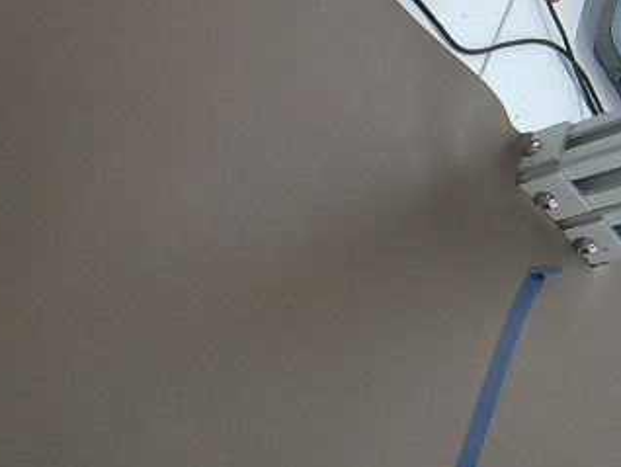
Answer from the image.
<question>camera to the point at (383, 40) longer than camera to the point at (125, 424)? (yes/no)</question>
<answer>Yes</answer>
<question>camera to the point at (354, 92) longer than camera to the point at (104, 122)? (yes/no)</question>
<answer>Yes</answer>
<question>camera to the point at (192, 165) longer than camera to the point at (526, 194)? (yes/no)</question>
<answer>No</answer>
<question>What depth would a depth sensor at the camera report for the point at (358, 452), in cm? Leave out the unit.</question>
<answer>34.1</answer>
